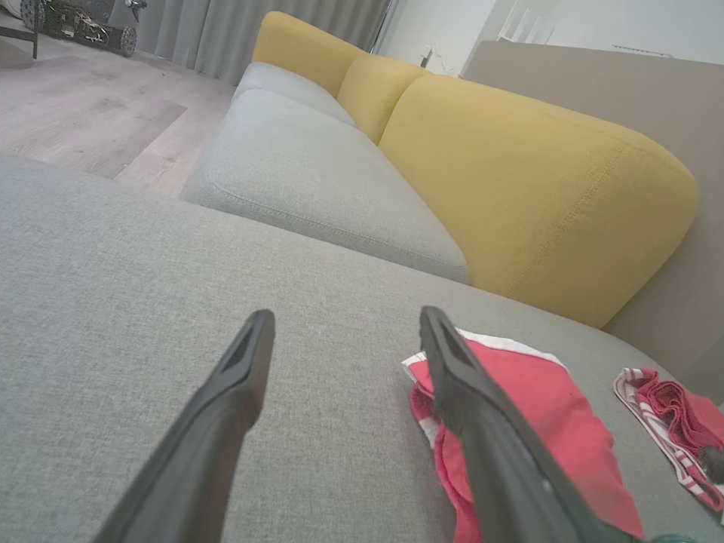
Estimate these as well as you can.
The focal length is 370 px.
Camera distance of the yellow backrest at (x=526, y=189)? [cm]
Maybe 75.4cm.
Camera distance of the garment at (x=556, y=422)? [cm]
Maybe 26.4cm.
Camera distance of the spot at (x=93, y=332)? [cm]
Maybe 21.0cm.
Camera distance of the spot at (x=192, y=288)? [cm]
Maybe 27.6cm.
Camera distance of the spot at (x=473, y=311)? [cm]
Maybe 45.7cm.
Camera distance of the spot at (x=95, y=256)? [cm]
Maybe 26.5cm.
